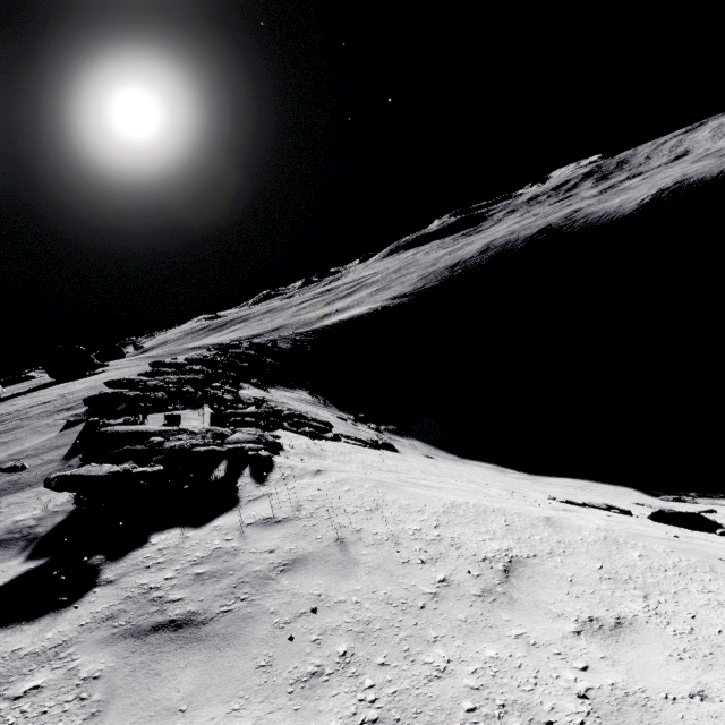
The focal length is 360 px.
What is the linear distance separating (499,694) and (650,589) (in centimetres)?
236

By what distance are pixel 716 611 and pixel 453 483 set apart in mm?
6618

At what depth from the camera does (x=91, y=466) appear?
6.10 meters

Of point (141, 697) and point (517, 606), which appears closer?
point (141, 697)

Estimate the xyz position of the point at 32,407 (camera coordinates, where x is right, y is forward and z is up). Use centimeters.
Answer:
(-2141, 2350, -290)

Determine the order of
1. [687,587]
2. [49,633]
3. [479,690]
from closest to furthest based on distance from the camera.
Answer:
[479,690], [49,633], [687,587]

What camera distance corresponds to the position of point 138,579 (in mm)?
4211

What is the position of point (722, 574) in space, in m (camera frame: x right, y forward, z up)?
(3.99, 4.02, -2.36)

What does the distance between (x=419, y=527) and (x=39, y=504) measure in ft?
23.7

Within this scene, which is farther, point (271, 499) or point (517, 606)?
point (271, 499)

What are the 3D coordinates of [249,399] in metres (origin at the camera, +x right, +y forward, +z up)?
(-5.56, 17.89, -1.82)

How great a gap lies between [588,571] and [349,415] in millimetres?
22344

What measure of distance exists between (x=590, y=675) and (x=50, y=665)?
175 inches

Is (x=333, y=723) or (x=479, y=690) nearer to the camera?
(x=333, y=723)

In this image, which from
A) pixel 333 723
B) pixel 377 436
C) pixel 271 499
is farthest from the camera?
pixel 377 436

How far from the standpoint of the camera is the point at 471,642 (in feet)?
10.6

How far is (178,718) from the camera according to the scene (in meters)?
2.64

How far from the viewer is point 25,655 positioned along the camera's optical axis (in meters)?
3.23

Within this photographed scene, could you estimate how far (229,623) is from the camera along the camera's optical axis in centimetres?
352

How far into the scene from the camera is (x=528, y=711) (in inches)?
98.1

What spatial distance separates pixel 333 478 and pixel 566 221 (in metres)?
87.9

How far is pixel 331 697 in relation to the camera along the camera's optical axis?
8.97 feet

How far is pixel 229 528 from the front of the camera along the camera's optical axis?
5.29m
